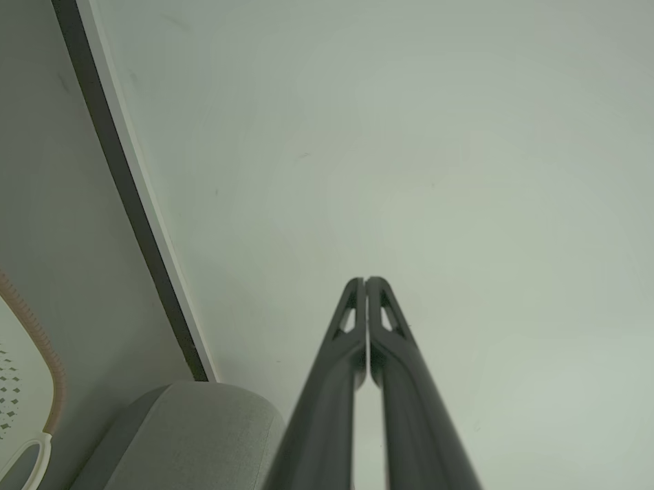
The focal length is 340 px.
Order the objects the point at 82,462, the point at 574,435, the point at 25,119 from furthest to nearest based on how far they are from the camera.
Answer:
the point at 574,435 → the point at 82,462 → the point at 25,119

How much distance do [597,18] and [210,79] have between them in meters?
0.614

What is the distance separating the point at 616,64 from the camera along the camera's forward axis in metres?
0.491

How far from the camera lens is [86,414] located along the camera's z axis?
0.618 m

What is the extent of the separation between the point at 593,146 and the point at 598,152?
0.052 ft

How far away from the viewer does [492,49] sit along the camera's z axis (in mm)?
510

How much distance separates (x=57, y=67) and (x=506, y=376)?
1140 mm

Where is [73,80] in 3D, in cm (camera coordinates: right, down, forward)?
(-42.1, -27.5, 59.3)

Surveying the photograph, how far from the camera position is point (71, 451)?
0.581 meters

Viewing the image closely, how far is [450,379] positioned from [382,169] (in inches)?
23.82

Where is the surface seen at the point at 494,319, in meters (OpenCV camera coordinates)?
(0.397, 0.178, 0.757)

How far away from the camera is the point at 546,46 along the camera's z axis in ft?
1.629

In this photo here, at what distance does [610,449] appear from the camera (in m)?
0.942

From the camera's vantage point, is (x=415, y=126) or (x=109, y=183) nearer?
(x=415, y=126)

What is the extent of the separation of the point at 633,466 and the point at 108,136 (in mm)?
1757

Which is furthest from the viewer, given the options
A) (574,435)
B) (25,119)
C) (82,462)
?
(574,435)

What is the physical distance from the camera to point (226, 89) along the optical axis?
590 millimetres

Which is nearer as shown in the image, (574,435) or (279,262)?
(279,262)

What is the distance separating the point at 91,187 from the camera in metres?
0.637

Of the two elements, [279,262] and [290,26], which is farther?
[279,262]

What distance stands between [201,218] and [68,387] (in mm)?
372

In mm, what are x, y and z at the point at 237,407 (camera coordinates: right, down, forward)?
(-175, 321, 661)

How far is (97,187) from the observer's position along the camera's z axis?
2.136ft
